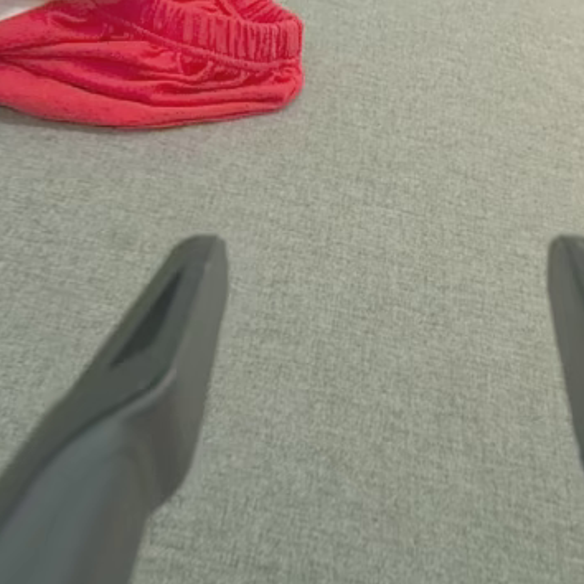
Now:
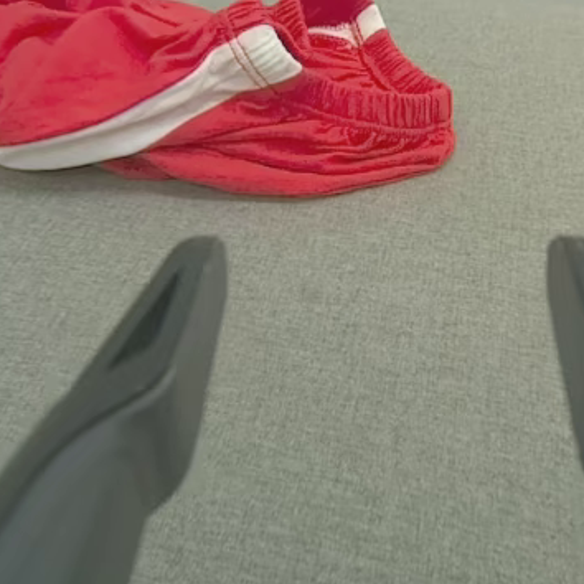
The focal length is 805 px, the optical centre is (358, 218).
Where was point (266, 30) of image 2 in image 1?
out of view
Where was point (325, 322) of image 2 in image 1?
[136, 272]
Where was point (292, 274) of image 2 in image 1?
[102, 215]
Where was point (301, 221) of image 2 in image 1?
[118, 156]
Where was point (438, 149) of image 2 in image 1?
[283, 87]
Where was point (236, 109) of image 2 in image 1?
[47, 20]
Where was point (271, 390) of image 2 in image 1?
[63, 349]
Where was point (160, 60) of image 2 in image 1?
out of view
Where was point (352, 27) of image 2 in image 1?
out of view
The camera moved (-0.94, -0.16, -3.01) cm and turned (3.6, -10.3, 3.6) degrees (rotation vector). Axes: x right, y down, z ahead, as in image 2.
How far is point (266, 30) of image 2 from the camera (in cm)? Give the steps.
Same point in image 1: out of view, so can't triangulate
Estimated depth ~ 30.5 cm
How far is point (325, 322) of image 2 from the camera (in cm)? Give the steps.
Same point in image 1: (136, 272)
Lens distortion: small
Without the rotation = (136, 272) rotated by (-3.6, 10.3, -3.6) degrees = (290, 330)
Shift in x = 290 - 325 = -35 px
Pixels from centre = 290 - 358 = -68 px
Depth = (focal length * move right - pixels from centre * move ahead) / shift = (805 * (-0.94) - (-68) * (-3.01)) / (-35) = (-756.7 - 204.68) / (-35) = -961.38 / (-35) = 27.5 cm
